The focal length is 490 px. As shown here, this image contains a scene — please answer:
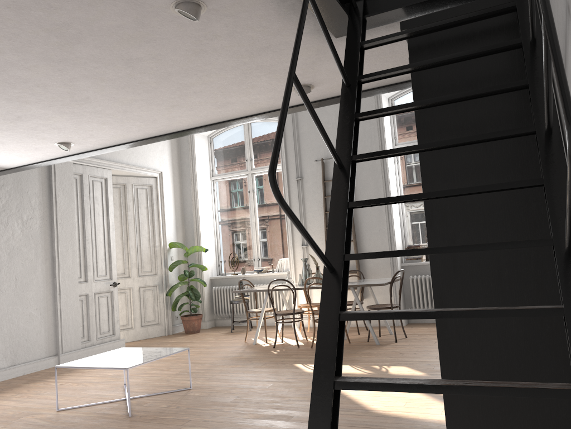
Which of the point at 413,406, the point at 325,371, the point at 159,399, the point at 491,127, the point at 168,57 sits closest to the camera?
the point at 325,371

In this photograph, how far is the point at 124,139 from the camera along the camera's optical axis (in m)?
4.83

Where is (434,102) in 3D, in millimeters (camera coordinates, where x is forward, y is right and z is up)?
(2142, 646, 503)

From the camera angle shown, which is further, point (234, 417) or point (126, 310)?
point (126, 310)

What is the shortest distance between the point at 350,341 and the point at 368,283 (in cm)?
91

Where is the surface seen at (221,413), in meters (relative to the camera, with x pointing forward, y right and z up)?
(3.93, -0.51, -1.55)

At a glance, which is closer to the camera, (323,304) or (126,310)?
(323,304)

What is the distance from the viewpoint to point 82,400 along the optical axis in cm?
468

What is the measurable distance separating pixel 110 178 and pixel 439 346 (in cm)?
663

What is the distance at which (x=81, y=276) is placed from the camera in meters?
7.19

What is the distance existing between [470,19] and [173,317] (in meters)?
7.68

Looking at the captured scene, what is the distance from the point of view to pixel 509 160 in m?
2.36

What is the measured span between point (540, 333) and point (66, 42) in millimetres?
2849

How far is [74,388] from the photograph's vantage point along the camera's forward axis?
5211 millimetres

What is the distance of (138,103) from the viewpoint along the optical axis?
3819mm

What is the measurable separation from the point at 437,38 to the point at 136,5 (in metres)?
1.51

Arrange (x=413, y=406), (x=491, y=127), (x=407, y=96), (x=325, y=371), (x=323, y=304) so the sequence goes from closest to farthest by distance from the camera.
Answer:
(x=325, y=371)
(x=323, y=304)
(x=491, y=127)
(x=413, y=406)
(x=407, y=96)

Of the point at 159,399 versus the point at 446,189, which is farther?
the point at 159,399

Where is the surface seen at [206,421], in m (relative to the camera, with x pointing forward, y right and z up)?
(3.77, -0.60, -1.54)

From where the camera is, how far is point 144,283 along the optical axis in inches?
336

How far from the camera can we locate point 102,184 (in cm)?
774

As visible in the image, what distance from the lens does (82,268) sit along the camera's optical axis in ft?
23.7

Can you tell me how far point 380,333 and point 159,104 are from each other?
14.7 ft
